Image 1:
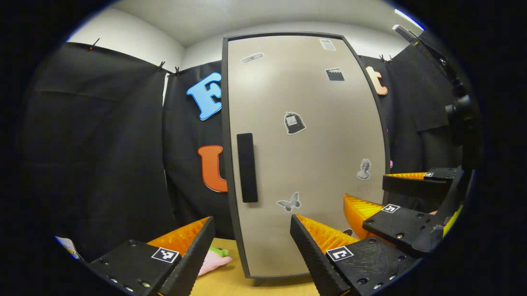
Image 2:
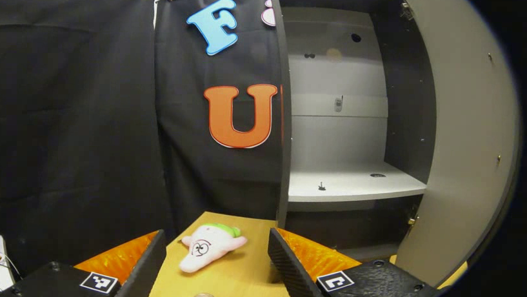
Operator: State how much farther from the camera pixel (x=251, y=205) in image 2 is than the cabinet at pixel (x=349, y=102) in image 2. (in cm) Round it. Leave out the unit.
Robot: 31
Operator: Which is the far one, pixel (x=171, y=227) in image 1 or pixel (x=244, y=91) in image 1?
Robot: pixel (x=171, y=227) in image 1
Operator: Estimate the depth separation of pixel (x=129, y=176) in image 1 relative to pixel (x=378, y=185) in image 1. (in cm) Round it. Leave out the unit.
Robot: 25
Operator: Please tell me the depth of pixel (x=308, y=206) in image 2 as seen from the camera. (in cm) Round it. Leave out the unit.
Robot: 64
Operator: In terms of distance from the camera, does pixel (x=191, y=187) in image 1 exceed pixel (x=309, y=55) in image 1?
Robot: yes
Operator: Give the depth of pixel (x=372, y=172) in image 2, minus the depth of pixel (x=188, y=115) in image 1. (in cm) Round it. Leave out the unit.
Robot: -38
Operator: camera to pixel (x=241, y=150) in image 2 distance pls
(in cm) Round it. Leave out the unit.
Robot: 85
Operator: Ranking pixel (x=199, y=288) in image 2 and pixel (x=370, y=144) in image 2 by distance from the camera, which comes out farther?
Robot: pixel (x=370, y=144) in image 2
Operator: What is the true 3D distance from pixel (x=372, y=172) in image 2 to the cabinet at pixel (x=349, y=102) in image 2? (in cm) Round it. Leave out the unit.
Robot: 24
